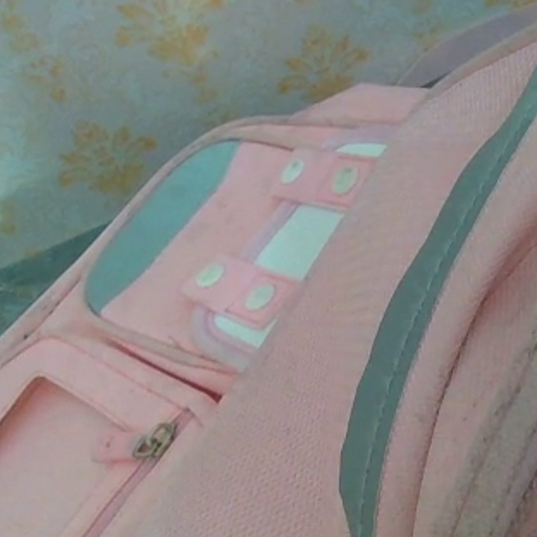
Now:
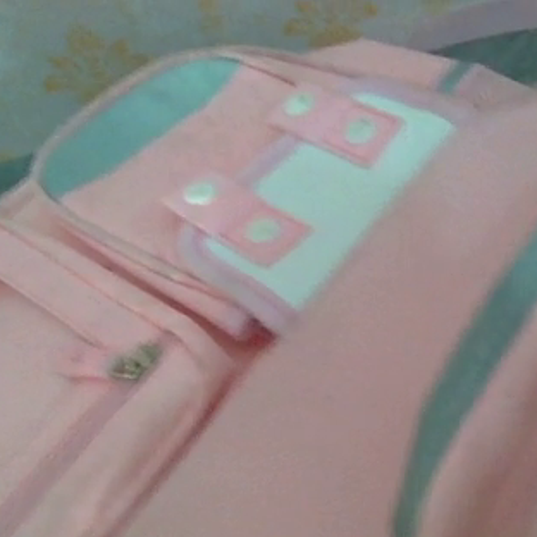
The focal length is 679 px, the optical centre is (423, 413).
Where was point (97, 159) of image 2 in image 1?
[107, 264]
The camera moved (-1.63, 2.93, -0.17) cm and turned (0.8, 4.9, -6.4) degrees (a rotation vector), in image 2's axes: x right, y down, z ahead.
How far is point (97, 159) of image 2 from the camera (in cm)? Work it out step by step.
Match in image 1: (107, 264)
Lens distortion: small
Corrected for the turn = (107, 264) rotated by (-0.8, -4.9, 6.4) degrees = (54, 229)
Disparity in y = 229 − 159 = 70 px
Pixels from centre = 229 − 413 = -184 px
Depth = (focal length × move down − pixels from centre × move ahead) ÷ disparity = (679 × 2.93 − (-184) × (-0.17)) ÷ 70 = (1989.47 − 31.28) ÷ 70 = 1958.19 ÷ 70 = 28.0 cm
